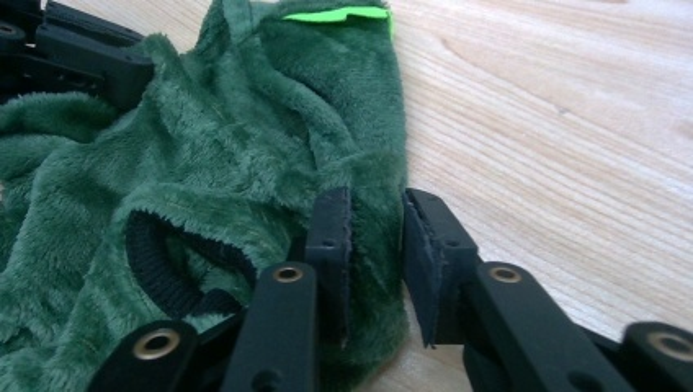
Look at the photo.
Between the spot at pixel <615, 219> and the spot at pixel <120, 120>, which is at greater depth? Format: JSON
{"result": "spot at pixel <120, 120>"}

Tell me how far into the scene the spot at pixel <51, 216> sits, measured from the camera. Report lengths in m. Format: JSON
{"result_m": 0.105}

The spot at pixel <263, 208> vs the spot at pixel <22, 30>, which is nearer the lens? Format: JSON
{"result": "spot at pixel <263, 208>"}

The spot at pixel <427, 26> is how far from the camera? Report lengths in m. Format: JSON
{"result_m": 0.156}

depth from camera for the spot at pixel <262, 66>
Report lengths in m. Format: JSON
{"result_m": 0.121}

